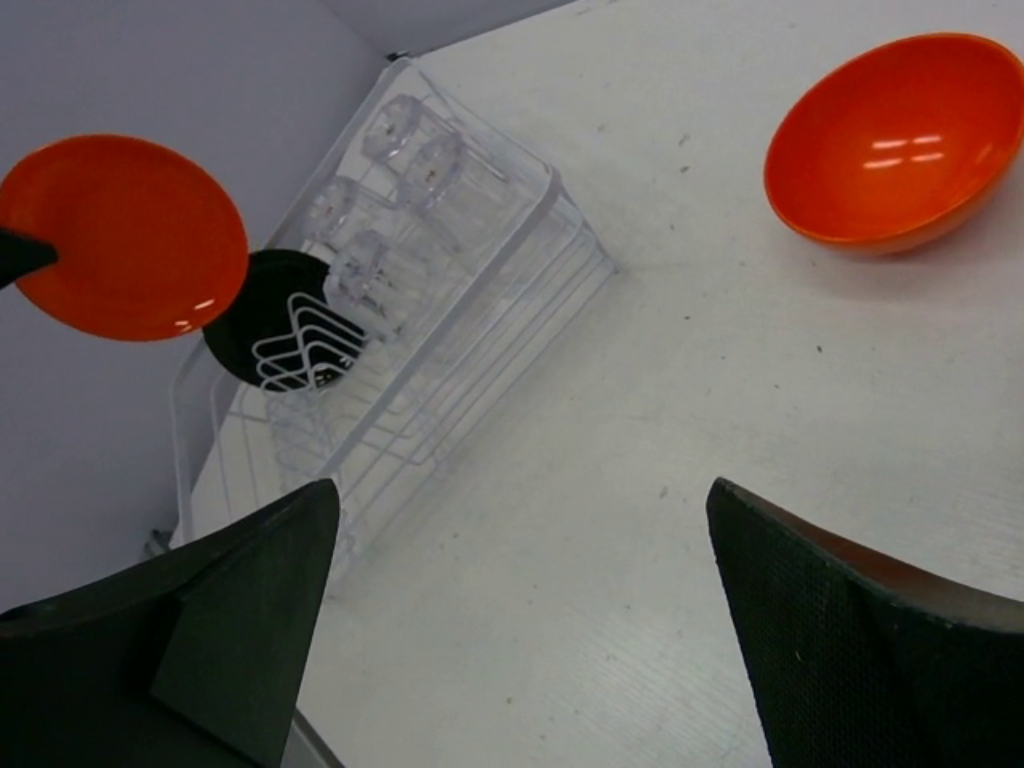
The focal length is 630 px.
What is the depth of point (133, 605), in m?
0.07
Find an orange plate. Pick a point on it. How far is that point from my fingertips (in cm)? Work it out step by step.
Where the fingertips would meet: pixel (519, 470), depth ≈ 14.9 cm
Orange plate: pixel (148, 232), depth ≈ 43.9 cm
Forward = object depth − fingertip depth = 43.9 − 14.9 = 29.0 cm
Right of the fingertips ≈ -26.4 cm
Down from the fingertips ≈ -13.2 cm
Total distance = √(forward² + right² + down²) = √(29.0² + (-26.4)² + (-13.2)²) = 41.4 cm
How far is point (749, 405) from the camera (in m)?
0.35
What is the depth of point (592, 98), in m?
0.54
